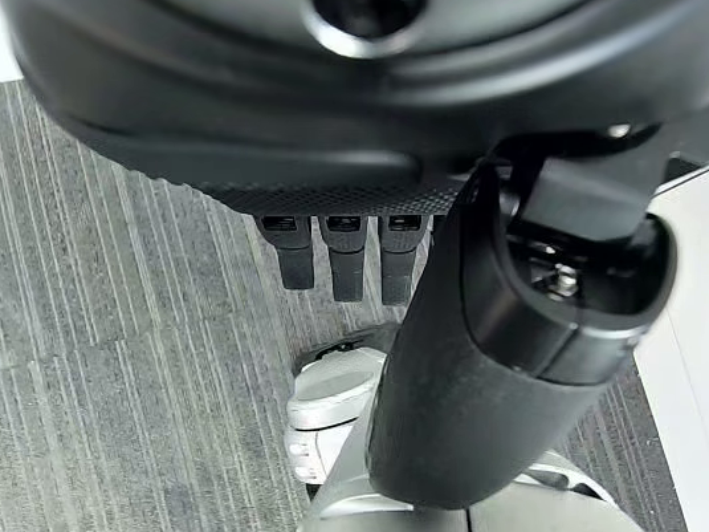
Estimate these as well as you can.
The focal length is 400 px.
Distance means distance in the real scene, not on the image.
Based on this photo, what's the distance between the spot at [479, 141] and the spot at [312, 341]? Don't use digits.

Twenty-two inches.

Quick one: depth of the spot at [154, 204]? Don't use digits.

Twenty-four inches.

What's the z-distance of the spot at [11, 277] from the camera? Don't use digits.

Twenty-three inches.

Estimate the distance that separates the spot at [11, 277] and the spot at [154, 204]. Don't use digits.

Eight inches.

